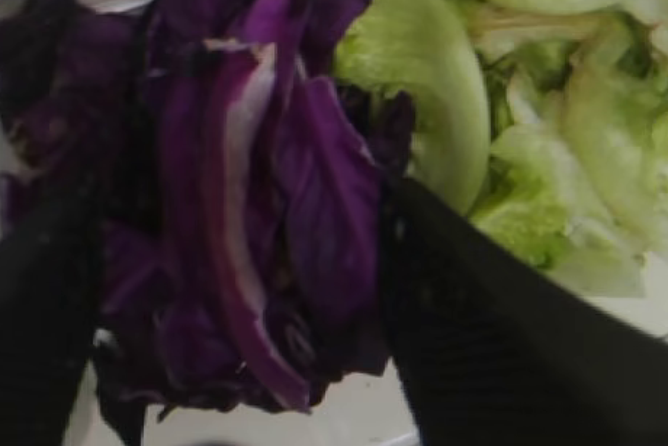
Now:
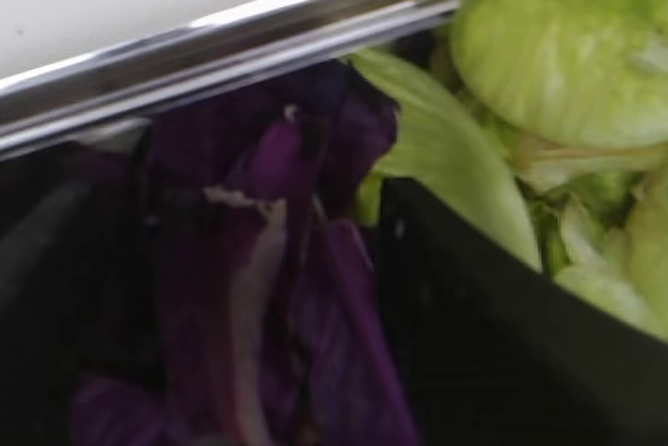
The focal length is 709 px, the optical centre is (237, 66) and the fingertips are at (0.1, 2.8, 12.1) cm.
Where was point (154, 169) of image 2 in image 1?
[159, 28]
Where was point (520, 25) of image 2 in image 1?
out of view
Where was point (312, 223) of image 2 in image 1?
[296, 76]
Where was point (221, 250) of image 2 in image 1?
[218, 89]
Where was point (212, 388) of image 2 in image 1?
[204, 217]
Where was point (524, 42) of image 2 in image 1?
out of view
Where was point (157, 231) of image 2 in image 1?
[160, 81]
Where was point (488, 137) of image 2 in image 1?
[449, 6]
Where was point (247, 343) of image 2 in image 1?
[236, 170]
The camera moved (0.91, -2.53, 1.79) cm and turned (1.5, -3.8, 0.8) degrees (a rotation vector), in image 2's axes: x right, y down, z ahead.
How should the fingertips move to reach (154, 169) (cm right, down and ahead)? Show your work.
In image 1: (159, 28)
Lens distortion: small
Without the rotation = (159, 28) rotated by (-1.5, 3.8, -0.8) degrees = (206, 48)
Shift in y = 48 - 169 = -121 px
Pixels from centre = 48 - 66 = -18 px
Depth = (focal length * move down - pixels from centre * move ahead) / shift = (709 * (-2.53) - (-18) * 1.79) / (-121) = (-1793.77 - (-32.22)) / (-121) = -1761.55 / (-121) = 14.6 cm
Right of the camera = (x - centre x) * depth / focal length = (154 - 237) * 14.6 / 709 = -1.7 cm
Down from the camera = (y - centre y) * depth / focal length = (169 - 66) * 14.6 / 709 = 2.1 cm
Offset = (right, down, depth) - fingertips = (-1.7, 2.1, 14.6) - (0.1, 2.8, 12.1) = (-1.8, -0.7, 2.5) cm
Is that point where the fingertips would close? no
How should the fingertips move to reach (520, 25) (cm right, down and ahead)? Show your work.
In image 1: out of view, so can't triangulate
Depth ≈ 11.6 cm
Right of the camera = (x - centre x) * depth / focal length = (520 - 237) * 11.6 / 709 = 4.6 cm
Down from the camera = (y - centre y) * depth / focal length = (25 - 66) * 11.6 / 709 = -0.7 cm
Offset = (right, down, depth) - fingertips = (4.6, -0.7, 11.6) - (0.1, 2.8, 12.1) = (4.5, -3.5, -0.5) cm
Is that point where the fingertips would close? no
